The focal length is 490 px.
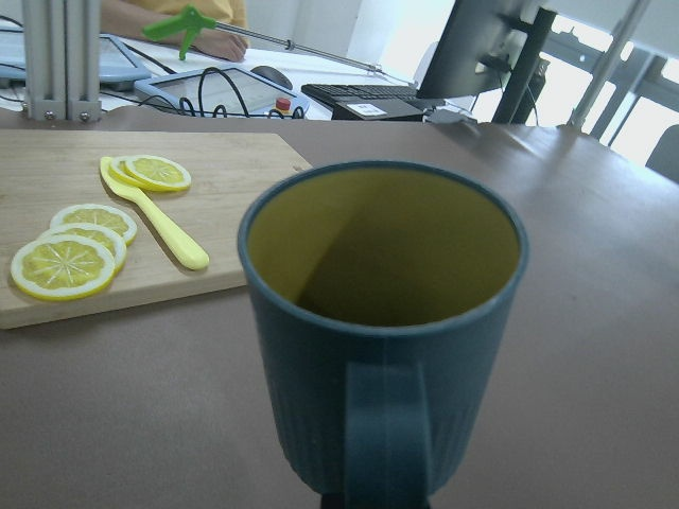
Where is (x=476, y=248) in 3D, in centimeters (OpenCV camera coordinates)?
(4.3, -0.3, 15.5)

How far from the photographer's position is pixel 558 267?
0.593 meters

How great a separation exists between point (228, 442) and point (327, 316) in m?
0.134

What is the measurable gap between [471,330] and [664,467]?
14.38 inches

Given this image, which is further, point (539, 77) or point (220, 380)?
point (539, 77)

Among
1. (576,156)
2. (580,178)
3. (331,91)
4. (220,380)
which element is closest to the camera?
(220,380)

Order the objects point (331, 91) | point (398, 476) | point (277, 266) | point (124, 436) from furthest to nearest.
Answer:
point (331, 91)
point (124, 436)
point (277, 266)
point (398, 476)

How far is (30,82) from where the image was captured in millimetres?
479

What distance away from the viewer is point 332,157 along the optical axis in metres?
0.660

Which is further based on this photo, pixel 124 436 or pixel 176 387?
pixel 176 387

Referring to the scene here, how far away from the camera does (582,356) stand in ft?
1.497

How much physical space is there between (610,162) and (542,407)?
91.1 cm

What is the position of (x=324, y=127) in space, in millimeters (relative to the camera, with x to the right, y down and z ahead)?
(-24, -194, 737)

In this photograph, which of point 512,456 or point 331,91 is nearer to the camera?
point 512,456

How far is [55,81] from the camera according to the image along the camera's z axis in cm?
48.3

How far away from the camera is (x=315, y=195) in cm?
16.3

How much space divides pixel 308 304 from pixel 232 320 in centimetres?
18.6

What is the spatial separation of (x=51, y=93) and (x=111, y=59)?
0.490 m

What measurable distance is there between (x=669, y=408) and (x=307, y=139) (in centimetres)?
51.3

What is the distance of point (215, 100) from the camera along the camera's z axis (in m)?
0.903

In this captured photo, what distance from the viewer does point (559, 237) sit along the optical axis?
67.1cm

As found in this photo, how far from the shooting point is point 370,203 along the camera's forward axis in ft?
0.556

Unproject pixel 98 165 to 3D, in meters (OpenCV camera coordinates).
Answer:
(-0.216, -0.082, 0.440)
